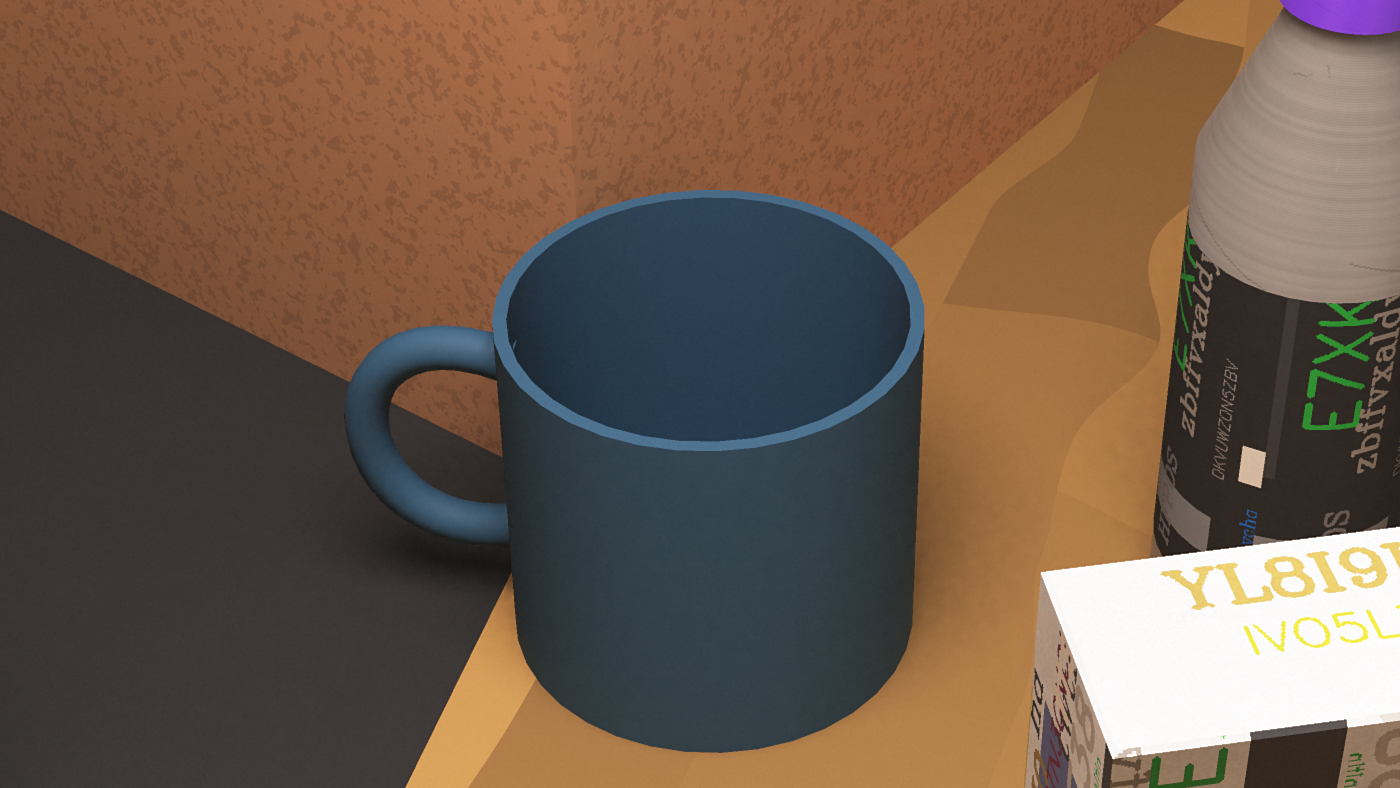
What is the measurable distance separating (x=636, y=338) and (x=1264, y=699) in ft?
0.950

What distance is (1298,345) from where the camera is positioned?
1.887 ft

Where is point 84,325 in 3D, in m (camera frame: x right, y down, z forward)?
(-0.161, -0.018, 0.736)

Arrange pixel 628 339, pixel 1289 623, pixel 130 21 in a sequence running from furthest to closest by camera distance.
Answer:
pixel 130 21
pixel 628 339
pixel 1289 623

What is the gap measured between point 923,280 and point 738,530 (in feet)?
0.623

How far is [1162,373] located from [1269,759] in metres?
0.344

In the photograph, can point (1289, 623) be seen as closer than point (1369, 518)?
Yes

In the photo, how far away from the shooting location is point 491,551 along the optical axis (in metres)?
0.664

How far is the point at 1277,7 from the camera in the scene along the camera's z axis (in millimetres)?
851

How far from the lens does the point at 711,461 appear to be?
560 mm

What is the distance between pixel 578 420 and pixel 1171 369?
5.37 inches

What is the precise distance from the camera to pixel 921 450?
2.267ft

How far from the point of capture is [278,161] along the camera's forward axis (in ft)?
2.247

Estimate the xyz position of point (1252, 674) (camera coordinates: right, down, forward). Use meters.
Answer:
(0.075, 0.038, 0.382)

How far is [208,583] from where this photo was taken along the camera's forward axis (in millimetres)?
657

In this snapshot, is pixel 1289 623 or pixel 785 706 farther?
pixel 785 706

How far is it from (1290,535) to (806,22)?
6.76 inches

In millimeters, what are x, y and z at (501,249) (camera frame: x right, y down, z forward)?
(-46, -33, 649)

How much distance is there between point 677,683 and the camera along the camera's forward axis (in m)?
0.600

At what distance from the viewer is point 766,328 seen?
64.8 centimetres

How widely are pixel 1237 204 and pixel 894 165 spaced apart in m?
0.186

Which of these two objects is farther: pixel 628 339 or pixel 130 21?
pixel 130 21

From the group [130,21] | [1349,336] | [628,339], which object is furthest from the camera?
[130,21]
